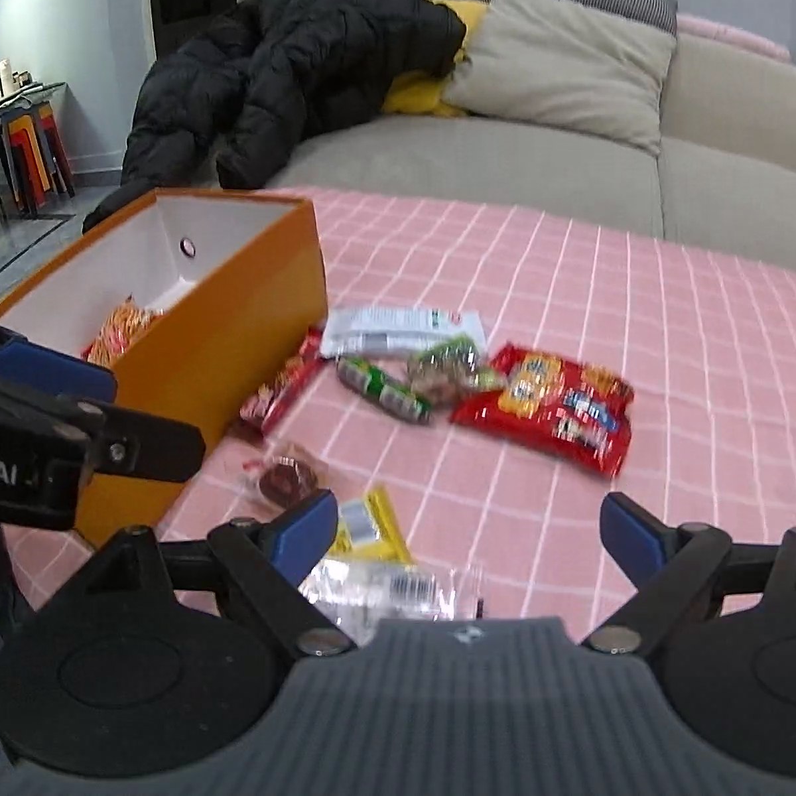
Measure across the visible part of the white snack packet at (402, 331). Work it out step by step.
Real span ≈ 13.7 cm
Edge pixels: (323, 332), (483, 330)
Span in pixels = √((483 - 323)² + (332 - 330)²) = 160 px
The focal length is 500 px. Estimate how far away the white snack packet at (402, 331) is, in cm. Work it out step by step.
Distance from the camera = focal length × real span / span in pixels = 500 × 13.7 / 160 = 42.8 cm
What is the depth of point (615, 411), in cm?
33.5
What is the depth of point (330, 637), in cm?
5.7
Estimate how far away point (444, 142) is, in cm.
80.4
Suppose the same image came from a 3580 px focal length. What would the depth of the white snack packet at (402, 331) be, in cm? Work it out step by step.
Distance from the camera = focal length × real span / span in pixels = 3580 × 13.7 / 160 = 306.5 cm
